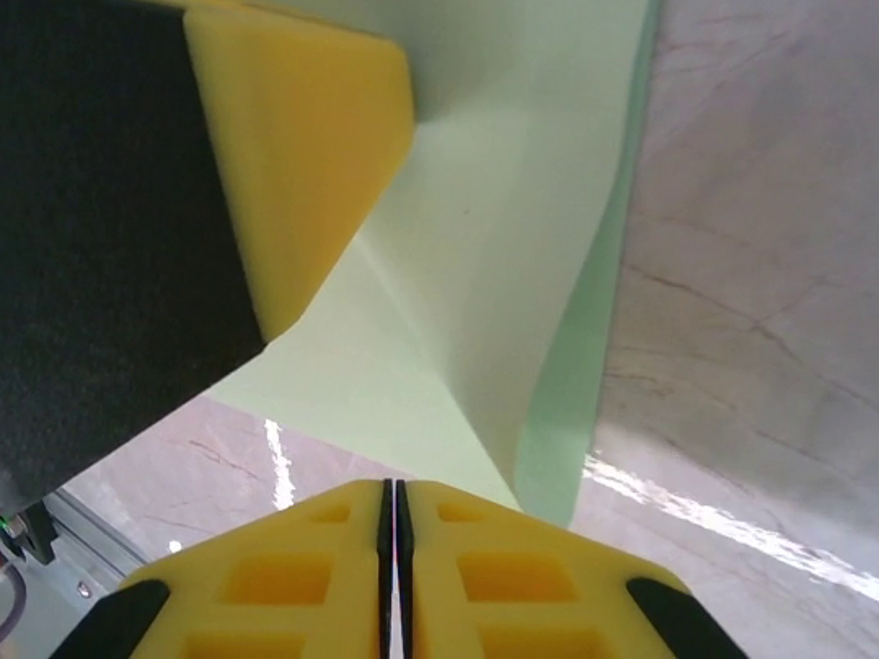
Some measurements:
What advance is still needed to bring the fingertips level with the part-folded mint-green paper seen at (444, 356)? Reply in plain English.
The approach-axis offset between the TCP and the part-folded mint-green paper seen at (444, 356) is 1.1 in.
